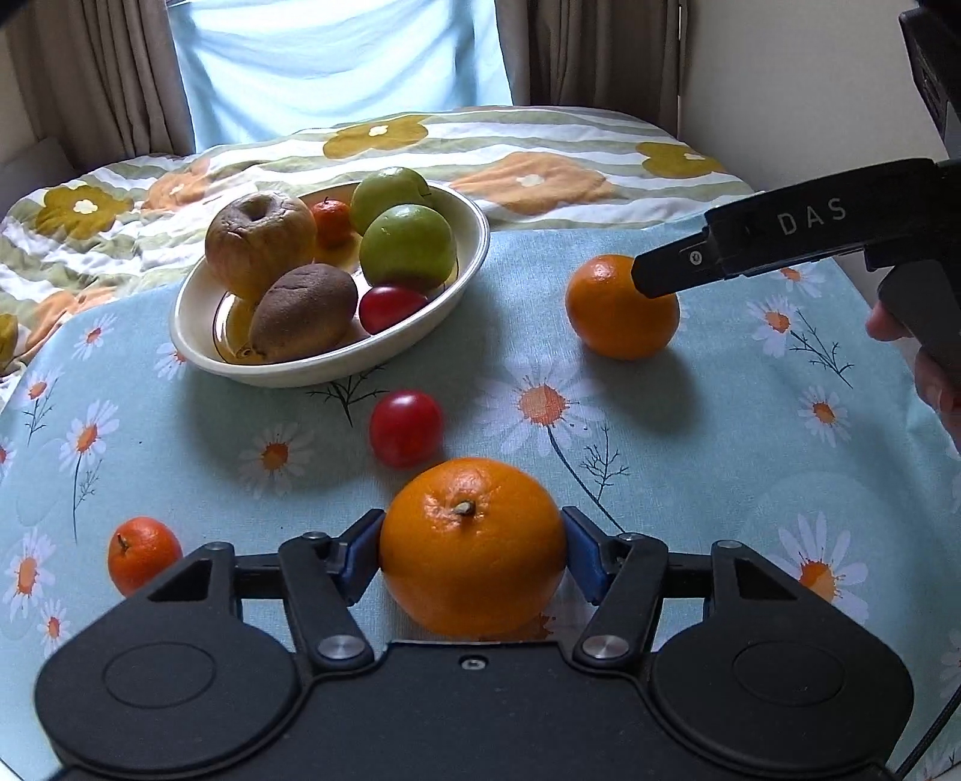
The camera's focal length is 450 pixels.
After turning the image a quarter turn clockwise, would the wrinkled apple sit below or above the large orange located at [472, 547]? above
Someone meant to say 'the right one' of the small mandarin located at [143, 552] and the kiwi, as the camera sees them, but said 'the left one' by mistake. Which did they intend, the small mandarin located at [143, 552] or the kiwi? the kiwi
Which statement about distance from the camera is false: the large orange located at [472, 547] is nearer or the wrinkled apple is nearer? the wrinkled apple is nearer
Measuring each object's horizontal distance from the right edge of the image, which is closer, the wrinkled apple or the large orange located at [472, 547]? the large orange
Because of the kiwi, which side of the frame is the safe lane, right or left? right
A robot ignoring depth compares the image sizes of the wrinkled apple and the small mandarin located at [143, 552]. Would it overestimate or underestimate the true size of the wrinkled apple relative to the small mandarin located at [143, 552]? underestimate
